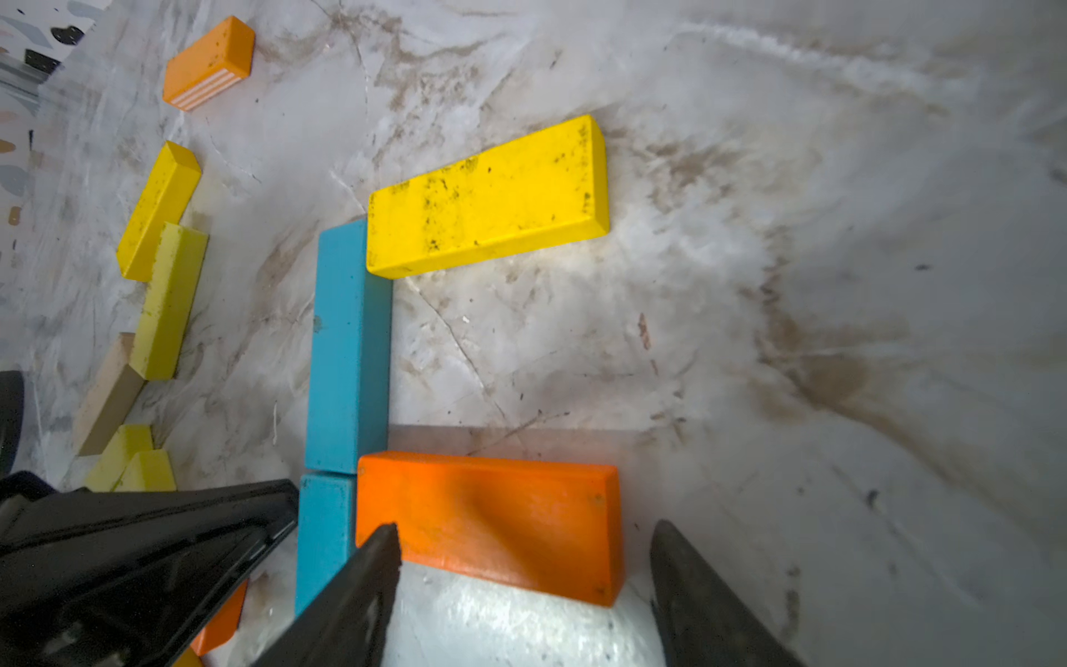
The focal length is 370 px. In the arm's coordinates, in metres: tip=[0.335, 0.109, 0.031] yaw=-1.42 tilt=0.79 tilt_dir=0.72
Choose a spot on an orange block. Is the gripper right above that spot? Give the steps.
Orange block: at (489, 519)
Where the gripper would land: (534, 540)
Error right in the image ~ -0.014 m
Error up in the image ~ 0.003 m
Image right, in the arm's axes = (cos(yaw), sin(yaw)) = (cos(-1.42), sin(-1.42)) = (0.150, -0.989)
Image up, in the arm's axes = (-sin(yaw), cos(yaw)) = (0.989, 0.150)
Move = error right * image right + error up * image up = -0.014 * (0.150, -0.989) + 0.003 * (0.989, 0.150) = (0.001, 0.014) m
Target = tip + move = (0.335, 0.109) + (0.001, 0.014) = (0.336, 0.123) m
Length of the move = sqrt(0.001**2 + 0.014**2) = 0.014 m
Lined up (within 0.02 m)? 0.014 < 0.02, so yes
